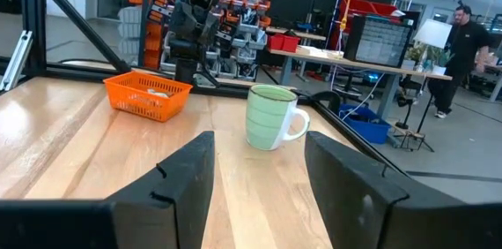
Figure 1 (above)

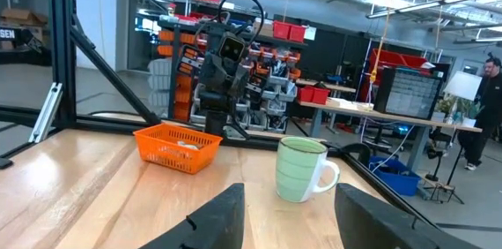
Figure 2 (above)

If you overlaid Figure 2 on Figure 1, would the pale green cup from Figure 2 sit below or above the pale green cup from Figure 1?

below

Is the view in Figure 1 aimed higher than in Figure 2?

no

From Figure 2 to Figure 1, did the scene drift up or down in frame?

up

